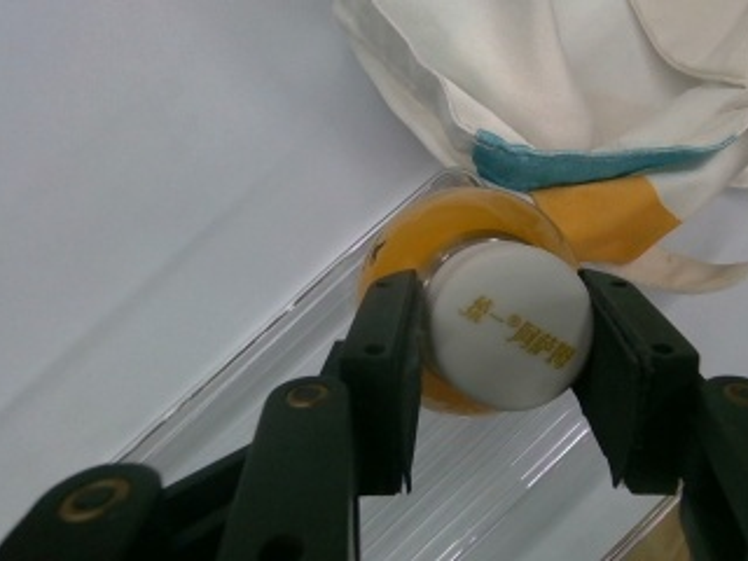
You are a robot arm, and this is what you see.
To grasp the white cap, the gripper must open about 29 mm.
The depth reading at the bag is 260 mm.
